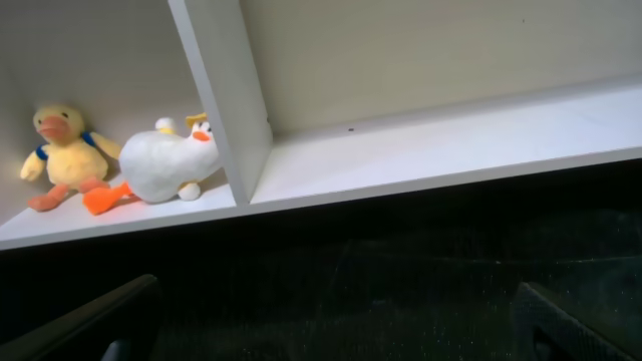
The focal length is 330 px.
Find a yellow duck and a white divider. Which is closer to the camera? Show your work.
Yellow duck: pixel (72, 158), depth ≈ 41.3 cm
White divider: pixel (208, 19), depth ≈ 28.1 cm
Compare the depths: 28.1 < 41.3
Closer: white divider
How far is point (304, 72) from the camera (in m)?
0.450
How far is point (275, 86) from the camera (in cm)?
45.9
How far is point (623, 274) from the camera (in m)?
0.279
